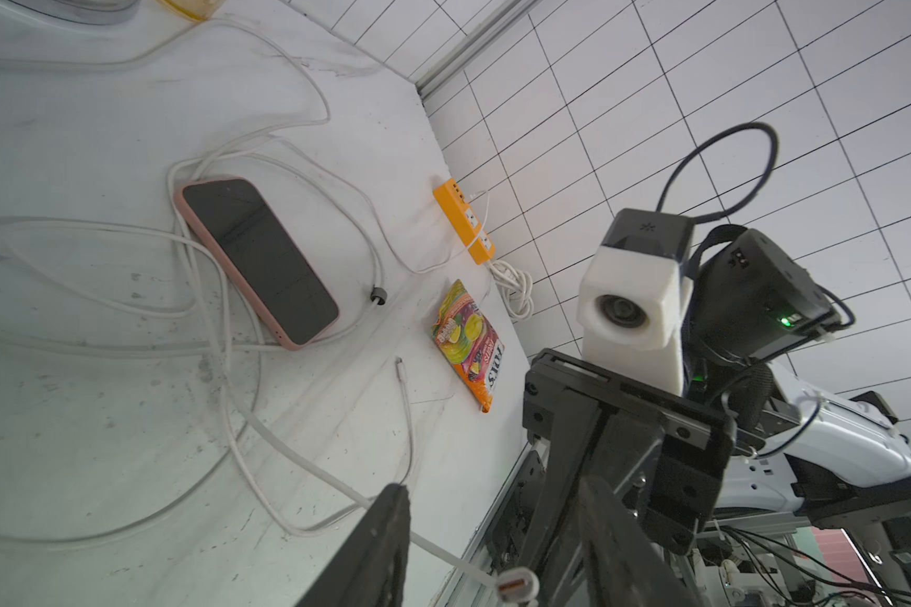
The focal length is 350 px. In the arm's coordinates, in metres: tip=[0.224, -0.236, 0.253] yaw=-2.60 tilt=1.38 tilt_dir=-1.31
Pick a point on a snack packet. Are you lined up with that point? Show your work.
Snack packet: pixel (471, 349)
Spot straight below the gripper: (124, 573)
Offset right in the picture ≈ 0.263 m
Offset up in the picture ≈ 0.275 m
Picture right, in the arm's axes = (cos(yaw), sin(yaw)) = (cos(-2.60), sin(-2.60)) = (-0.857, -0.516)
Picture up, in the arm's axes = (-sin(yaw), cos(yaw)) = (0.516, -0.857)
Move = offset right × picture right + offset up × picture up = 0.263 × (-0.857, -0.516) + 0.275 × (0.516, -0.857) = (-0.083, -0.371) m
New position = tip + move = (0.224, -0.236) + (-0.083, -0.371) = (0.141, -0.607) m
Distance to move = √((-0.083)² + (-0.371)²) = 0.380 m
Lined up (within 0.02 m)? 0.380 ≥ 0.02, so no
